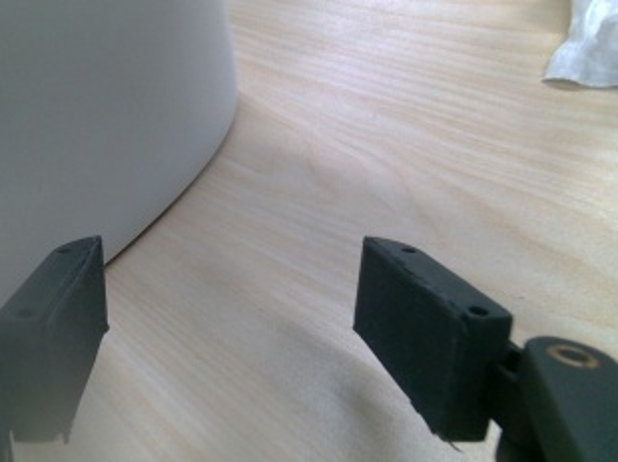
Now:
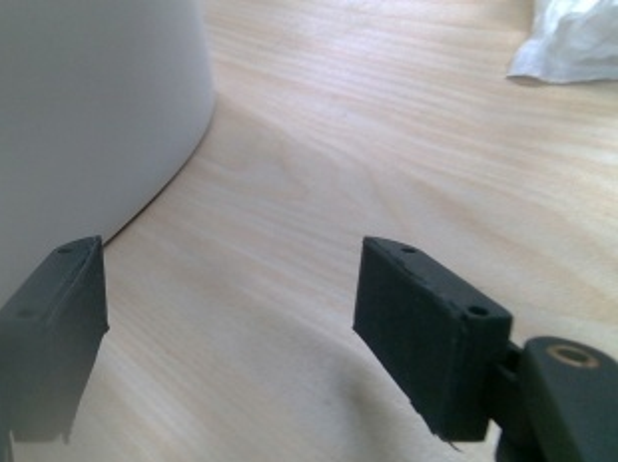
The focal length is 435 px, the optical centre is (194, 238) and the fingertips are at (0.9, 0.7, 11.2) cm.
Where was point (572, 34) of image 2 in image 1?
[613, 37]
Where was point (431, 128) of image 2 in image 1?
[465, 132]
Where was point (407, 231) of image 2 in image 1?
[442, 238]
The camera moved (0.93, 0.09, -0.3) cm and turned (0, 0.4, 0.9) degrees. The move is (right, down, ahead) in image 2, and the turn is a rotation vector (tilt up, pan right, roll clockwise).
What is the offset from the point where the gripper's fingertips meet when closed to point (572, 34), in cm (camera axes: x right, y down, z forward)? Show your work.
Match in image 1: (613, 37)
Lens distortion: small
Without the rotation = (613, 37) rotated by (0, -0.4, -0.9) degrees = (604, 32)
Parallax in x = 604 - 572 = 32 px
Pixels from centre = 604 - 194 = 410 px
Depth = (focal length * move right - pixels from centre * move ahead) / parallax = (435 * 0.93 - 410 * (-0.3)) / 32 = (404.55 - (-123)) / 32 = 527.55 / 32 = 16.5 cm
Right of the camera: about 14.5 cm
Down from the camera: about -7.8 cm
From the fingertips = (right, down, depth) - fingertips = (14.5, -7.8, 16.5) - (0.9, 0.7, 11.2) = (13.6, -8.5, 5.3) cm
Between the fingers? no
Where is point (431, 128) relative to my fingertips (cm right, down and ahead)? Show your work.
Match in image 1: (465, 132)
Lens distortion: small
Without the rotation = (465, 132) rotated by (0, -0.4, -0.9) degrees = (459, 128)
Parallax in x = 459 - 431 = 28 px
Pixels from centre = 459 - 194 = 265 px
Depth = (focal length * move right - pixels from centre * move ahead) / parallax = (435 * 0.93 - 265 * (-0.3)) / 28 = (404.55 - (-79.5)) / 28 = 484.05 / 28 = 17.3 cm
Right of the camera = (x - centre x) * depth / focal length = (431 - 194) * 17.3 / 435 = 9.4 cm
Down from the camera = (y - centre y) * depth / focal length = (128 - 238) * 17.3 / 435 = -4.4 cm
From the fingertips = (right, down, depth) - fingertips = (9.4, -4.4, 17.3) - (0.9, 0.7, 11.2) = (8.5, -5.1, 6.1) cm
Between the fingers? no
